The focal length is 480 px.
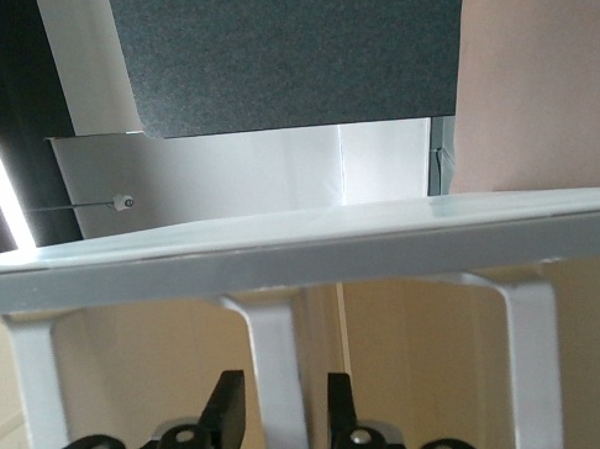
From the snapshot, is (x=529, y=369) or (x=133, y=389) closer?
(x=529, y=369)

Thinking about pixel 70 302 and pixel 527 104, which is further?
pixel 527 104

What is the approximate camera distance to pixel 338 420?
0.419 ft

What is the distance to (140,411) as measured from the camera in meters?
0.17

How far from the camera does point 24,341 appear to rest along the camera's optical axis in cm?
13.1

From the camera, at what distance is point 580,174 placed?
0.27 meters

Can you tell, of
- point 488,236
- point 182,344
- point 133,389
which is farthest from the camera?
point 182,344

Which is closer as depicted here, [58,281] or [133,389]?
[58,281]

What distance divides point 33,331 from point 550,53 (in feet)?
1.06

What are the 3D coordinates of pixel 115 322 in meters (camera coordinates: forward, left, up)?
(0.157, 0.060, -0.032)

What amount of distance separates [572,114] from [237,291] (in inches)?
9.98

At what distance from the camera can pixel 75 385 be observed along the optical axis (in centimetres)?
13.7

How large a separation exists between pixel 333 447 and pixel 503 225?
70mm

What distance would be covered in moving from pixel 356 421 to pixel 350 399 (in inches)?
0.49

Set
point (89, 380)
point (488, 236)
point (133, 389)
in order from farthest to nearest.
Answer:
point (133, 389)
point (89, 380)
point (488, 236)

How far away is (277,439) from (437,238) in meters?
0.07

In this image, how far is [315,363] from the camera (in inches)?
5.46

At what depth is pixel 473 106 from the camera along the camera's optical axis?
1.571 ft

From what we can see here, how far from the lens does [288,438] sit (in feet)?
0.42

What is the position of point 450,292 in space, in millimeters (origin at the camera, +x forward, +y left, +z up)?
(164, -52, -24)

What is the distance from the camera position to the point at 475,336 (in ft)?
0.49

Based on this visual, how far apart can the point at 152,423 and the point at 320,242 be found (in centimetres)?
10.7

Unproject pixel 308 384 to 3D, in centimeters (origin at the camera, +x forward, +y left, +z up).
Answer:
(13.0, -0.2, -4.4)
